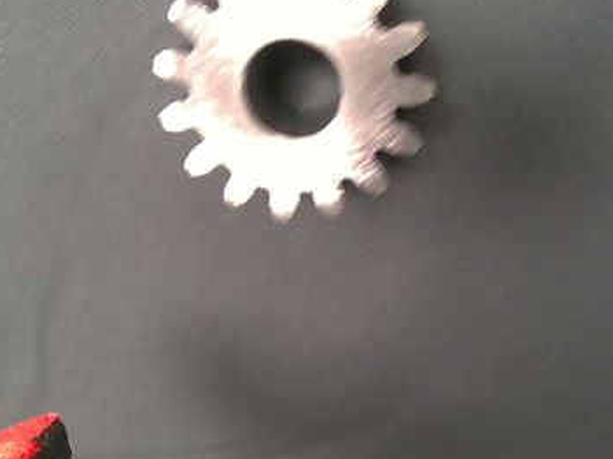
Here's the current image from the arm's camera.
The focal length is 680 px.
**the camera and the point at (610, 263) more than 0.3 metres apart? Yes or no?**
No

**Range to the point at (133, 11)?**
Roughly 0.126 metres

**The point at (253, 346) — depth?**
Roughly 0.147 metres

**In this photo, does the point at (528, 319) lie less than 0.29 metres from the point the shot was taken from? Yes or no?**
Yes

